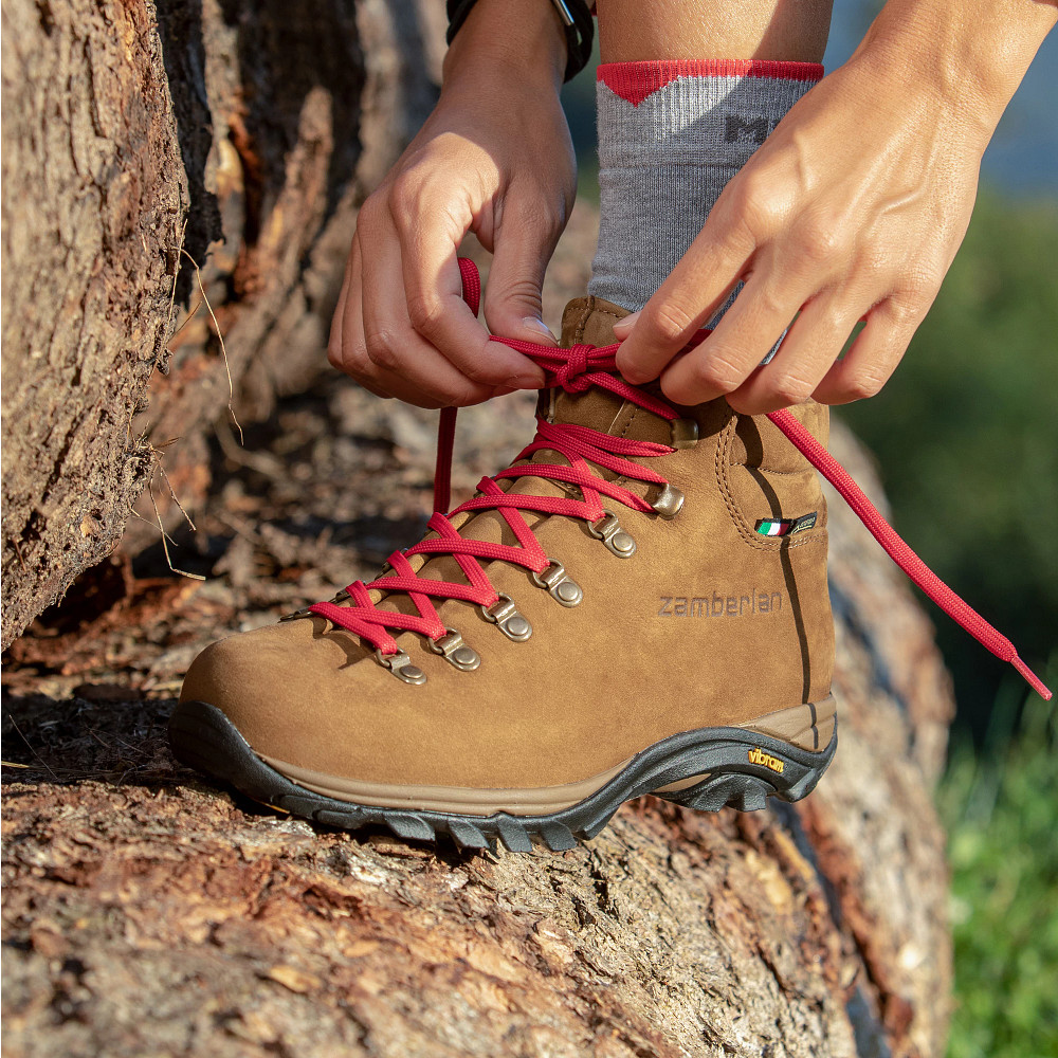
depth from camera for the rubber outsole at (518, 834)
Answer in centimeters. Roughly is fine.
61 centimeters

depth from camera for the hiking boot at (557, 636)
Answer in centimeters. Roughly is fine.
63 centimeters

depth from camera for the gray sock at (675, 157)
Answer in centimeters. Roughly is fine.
65 centimeters

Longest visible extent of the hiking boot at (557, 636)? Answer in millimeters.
287 millimeters

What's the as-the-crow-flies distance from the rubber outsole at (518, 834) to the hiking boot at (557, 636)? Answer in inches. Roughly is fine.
3 inches

